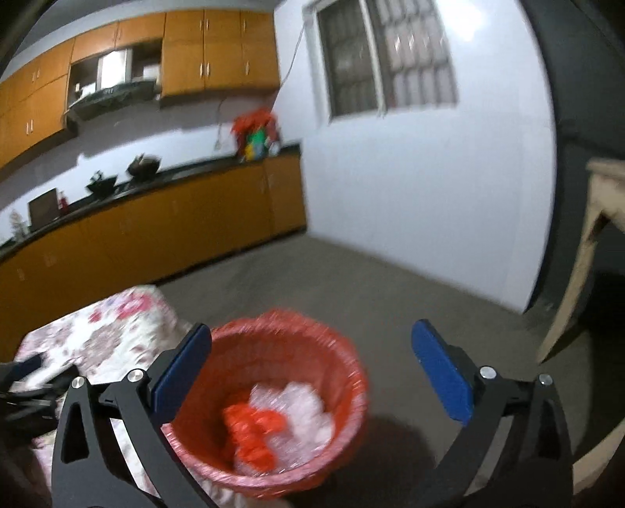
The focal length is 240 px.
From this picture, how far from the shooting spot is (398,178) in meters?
1.341

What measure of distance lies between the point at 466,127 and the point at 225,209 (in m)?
1.718

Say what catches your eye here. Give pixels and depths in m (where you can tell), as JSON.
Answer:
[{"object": "clear plastic bag", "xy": [301, 422]}, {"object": "red bin", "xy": [274, 406], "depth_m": 0.364}, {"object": "crumpled orange bag", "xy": [252, 434], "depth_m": 0.281}]

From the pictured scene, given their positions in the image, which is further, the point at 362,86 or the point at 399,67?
the point at 362,86

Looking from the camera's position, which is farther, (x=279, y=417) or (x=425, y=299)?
(x=425, y=299)

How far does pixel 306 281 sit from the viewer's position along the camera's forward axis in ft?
4.972

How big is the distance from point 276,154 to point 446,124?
1.424m

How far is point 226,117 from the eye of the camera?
6.702 feet

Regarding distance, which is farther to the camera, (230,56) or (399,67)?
(230,56)

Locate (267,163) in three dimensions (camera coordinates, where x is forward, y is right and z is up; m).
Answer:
(1.883, -0.370, 0.749)

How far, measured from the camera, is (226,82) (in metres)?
1.604

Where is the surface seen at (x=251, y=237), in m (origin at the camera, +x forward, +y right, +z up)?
(1.994, -0.512, 0.142)

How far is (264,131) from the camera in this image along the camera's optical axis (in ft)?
6.835

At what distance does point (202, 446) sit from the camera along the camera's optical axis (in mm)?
233

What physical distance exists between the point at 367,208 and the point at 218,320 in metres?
1.204

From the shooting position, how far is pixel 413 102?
4.089 ft

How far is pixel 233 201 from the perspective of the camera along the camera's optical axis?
1.809m

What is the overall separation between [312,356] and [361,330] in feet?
2.394
